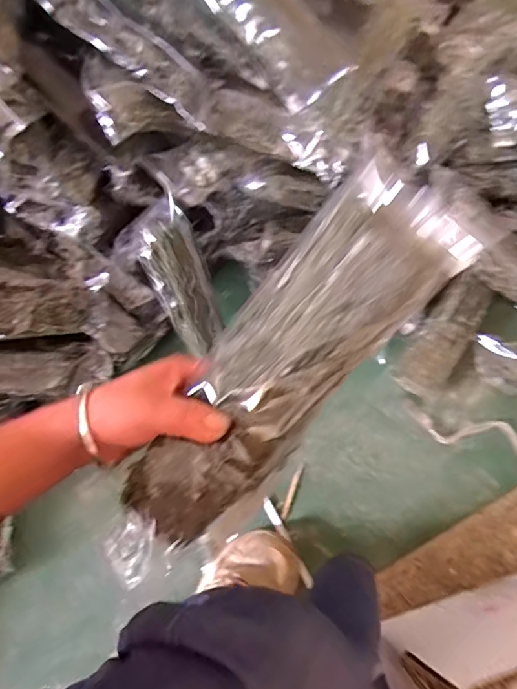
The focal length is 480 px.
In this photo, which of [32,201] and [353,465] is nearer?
[32,201]

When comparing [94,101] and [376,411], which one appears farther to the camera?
[376,411]

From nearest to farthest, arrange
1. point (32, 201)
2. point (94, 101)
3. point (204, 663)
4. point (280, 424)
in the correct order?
point (204, 663) → point (280, 424) → point (94, 101) → point (32, 201)

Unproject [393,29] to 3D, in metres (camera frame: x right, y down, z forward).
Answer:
(0.176, -0.410, 0.606)

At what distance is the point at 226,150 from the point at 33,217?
0.274 m

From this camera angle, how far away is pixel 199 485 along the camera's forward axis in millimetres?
299

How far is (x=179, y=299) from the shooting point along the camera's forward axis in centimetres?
65.4

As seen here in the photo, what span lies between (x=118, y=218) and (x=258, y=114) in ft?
0.779

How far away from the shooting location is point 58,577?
2.151ft

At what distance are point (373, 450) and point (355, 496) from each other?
0.068m

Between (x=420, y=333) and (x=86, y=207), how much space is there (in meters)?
0.505

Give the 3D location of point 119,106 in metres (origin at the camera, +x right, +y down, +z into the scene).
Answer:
(-0.162, -0.278, 0.554)

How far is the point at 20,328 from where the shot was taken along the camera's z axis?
0.634m

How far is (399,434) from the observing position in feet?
2.262

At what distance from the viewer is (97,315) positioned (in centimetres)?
68.9

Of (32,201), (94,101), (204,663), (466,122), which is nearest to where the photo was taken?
(204,663)

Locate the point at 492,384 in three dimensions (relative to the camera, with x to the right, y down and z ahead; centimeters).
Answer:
(34.4, 5.8, 70.3)

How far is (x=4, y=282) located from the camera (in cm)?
64.1

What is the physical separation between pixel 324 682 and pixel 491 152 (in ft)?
2.417

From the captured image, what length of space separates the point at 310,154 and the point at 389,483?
457 mm

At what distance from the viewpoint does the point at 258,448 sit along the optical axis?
290mm

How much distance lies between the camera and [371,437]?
0.692m

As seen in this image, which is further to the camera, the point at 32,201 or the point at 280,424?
the point at 32,201
